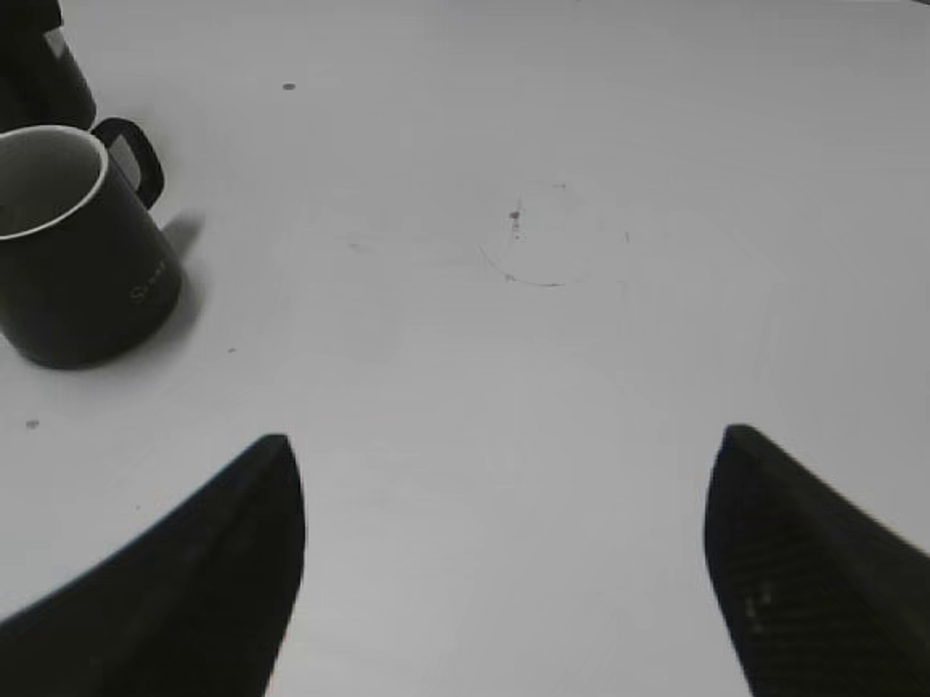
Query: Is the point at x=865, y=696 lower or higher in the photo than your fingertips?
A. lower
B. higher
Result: A
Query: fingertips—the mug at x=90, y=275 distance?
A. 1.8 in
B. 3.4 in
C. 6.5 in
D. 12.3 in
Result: D
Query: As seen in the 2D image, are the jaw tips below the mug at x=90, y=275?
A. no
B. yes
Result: B
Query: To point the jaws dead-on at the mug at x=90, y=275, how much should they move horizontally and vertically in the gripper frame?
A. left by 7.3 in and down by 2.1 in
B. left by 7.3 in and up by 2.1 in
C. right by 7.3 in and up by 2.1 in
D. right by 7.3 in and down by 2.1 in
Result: A
